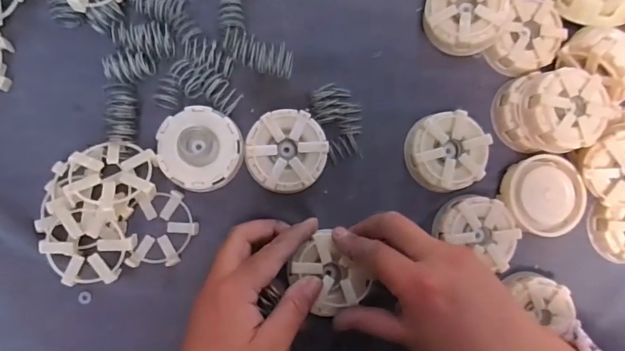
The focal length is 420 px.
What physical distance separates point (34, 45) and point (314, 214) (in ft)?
0.86

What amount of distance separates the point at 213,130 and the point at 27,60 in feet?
0.53

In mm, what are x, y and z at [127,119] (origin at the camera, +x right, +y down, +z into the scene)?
(-144, -44, 327)

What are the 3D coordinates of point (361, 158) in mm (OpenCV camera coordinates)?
(42, -14, 359)

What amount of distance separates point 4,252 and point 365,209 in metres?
0.28

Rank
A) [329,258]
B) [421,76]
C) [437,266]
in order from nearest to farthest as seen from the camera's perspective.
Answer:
[437,266]
[329,258]
[421,76]

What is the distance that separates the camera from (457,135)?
1.133 feet

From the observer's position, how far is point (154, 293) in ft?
1.10

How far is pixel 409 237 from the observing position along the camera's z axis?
28.0cm

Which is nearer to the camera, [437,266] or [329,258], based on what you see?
[437,266]

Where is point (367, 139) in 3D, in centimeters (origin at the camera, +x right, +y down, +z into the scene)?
(4.7, -3.0, 36.1)

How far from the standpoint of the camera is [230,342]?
0.866 ft

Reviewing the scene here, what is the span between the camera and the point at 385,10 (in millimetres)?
366

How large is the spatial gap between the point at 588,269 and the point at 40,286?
1.521ft

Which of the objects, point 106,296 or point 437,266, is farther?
point 106,296

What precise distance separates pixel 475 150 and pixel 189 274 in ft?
0.84

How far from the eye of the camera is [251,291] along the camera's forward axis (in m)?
0.28

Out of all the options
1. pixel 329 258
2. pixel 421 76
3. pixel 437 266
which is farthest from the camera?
pixel 421 76

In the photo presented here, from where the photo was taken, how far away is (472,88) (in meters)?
0.38

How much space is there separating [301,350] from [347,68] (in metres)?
0.23

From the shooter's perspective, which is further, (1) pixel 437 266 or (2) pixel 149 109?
(2) pixel 149 109

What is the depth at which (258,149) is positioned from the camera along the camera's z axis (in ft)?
1.07

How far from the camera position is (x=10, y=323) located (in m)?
0.32
